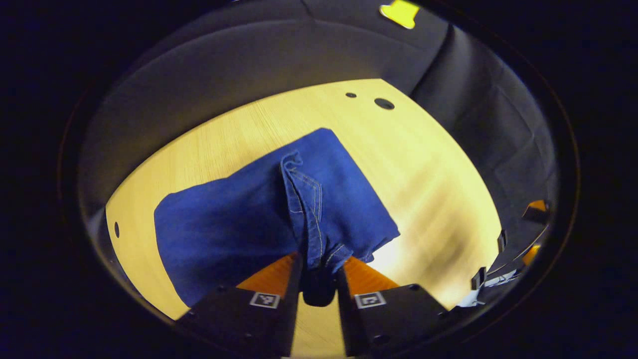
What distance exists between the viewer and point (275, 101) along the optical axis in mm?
290

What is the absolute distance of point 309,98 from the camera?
305 mm

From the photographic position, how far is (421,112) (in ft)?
1.174

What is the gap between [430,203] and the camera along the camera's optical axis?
9.78 inches

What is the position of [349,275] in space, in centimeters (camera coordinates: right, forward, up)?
(2.1, 9.1, -7.2)

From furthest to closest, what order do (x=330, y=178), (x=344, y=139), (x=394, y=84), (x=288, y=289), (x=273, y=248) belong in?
(x=394, y=84) → (x=344, y=139) → (x=330, y=178) → (x=273, y=248) → (x=288, y=289)

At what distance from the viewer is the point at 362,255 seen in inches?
7.09

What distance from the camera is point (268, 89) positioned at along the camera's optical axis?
251mm

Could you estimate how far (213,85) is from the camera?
0.528ft

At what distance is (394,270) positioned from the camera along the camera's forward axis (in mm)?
194

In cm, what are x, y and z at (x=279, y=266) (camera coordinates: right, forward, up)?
(-2.9, 10.1, -7.0)

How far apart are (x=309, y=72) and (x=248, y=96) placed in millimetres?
131

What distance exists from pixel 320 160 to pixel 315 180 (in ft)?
0.131

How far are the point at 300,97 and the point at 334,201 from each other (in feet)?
0.859

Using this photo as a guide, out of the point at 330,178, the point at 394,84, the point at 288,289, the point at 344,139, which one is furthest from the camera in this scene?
the point at 394,84

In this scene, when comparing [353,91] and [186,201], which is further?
[353,91]

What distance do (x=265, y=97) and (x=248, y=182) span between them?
8.61 inches

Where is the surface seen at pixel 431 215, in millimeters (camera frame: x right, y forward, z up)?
(214, 240, -69)

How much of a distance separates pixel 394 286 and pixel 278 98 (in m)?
0.381

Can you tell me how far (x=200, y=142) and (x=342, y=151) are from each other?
270 millimetres

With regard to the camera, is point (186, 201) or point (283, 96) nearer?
point (186, 201)

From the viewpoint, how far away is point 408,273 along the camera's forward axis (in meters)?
0.193

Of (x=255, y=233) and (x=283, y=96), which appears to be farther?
(x=283, y=96)
